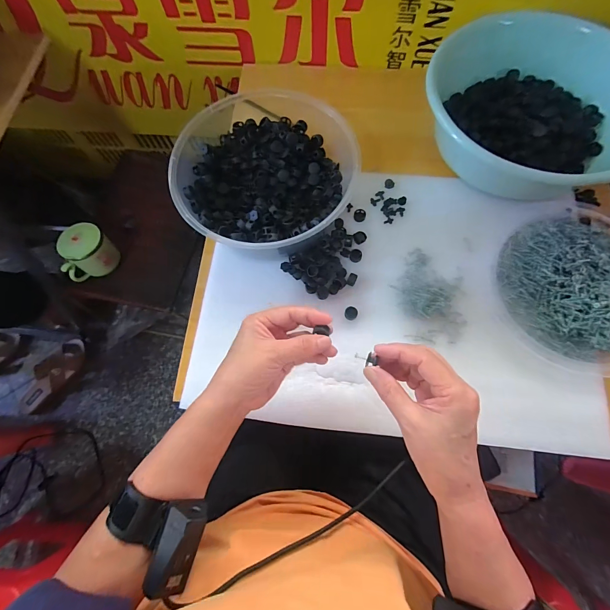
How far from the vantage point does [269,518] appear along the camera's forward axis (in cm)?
36.1

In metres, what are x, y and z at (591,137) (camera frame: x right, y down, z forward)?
(0.428, -0.250, 0.469)

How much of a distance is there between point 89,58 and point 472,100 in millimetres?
755

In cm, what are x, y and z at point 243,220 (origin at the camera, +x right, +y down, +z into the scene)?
(-8.2, -11.2, 41.7)

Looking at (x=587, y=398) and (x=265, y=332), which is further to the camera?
(x=587, y=398)

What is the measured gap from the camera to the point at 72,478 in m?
0.962

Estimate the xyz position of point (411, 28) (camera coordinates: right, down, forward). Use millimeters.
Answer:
(177, -458, 520)

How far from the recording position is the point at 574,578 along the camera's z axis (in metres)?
0.729

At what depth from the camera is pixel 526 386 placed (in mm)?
406

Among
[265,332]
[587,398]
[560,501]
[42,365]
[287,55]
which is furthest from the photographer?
[42,365]

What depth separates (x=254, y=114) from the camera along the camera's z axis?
22.69 inches

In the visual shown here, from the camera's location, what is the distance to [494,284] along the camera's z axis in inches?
17.11

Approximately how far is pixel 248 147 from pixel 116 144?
84.4 centimetres

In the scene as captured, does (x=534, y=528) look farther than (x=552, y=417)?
Yes

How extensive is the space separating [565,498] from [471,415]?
2.601 ft

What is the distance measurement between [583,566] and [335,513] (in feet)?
2.626

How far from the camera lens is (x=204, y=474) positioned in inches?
12.34

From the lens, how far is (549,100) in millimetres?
482

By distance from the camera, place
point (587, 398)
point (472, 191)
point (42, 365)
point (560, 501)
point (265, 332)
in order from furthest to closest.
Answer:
point (42, 365) → point (560, 501) → point (472, 191) → point (587, 398) → point (265, 332)

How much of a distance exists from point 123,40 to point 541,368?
0.899 metres

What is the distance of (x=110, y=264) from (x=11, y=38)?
46.2 centimetres

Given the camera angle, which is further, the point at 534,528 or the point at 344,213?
the point at 534,528

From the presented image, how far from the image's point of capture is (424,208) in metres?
0.480
